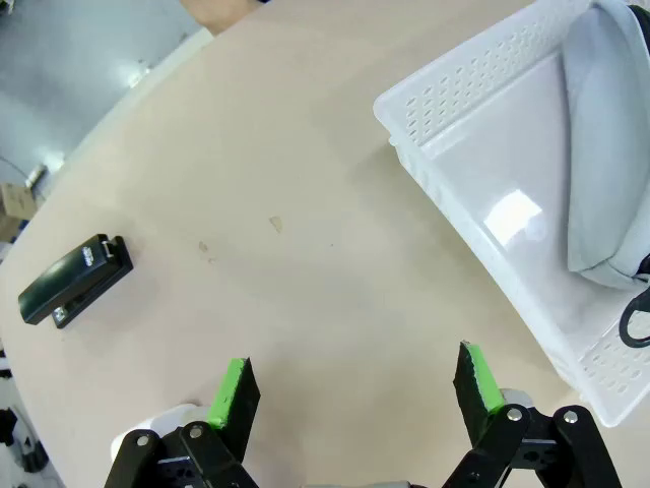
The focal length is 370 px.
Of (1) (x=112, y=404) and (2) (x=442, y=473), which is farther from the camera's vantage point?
(1) (x=112, y=404)

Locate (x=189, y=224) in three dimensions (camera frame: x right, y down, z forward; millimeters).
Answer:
(-106, -20, 274)

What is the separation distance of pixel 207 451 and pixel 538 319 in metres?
0.148

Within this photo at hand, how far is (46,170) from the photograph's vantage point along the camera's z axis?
152.5 centimetres

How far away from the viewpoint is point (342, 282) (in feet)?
0.806

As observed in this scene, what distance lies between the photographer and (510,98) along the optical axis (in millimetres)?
236

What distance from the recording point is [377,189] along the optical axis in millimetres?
249

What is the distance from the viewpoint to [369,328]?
23.9 cm

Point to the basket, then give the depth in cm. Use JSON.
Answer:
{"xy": [457, 92], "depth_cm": 20.5}

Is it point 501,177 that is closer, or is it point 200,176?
point 501,177

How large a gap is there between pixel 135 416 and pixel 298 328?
0.169m

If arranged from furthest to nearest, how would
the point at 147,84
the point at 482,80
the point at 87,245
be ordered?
the point at 147,84 → the point at 87,245 → the point at 482,80

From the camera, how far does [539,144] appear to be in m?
0.228

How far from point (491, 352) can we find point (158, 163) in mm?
297

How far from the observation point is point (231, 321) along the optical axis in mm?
257

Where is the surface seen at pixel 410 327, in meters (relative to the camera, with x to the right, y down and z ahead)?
(0.056, 0.051, 0.233)

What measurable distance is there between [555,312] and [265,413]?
214 millimetres

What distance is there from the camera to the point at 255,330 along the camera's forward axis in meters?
0.253

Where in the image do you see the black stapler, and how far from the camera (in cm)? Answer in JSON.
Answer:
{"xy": [76, 283], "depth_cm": 24.5}
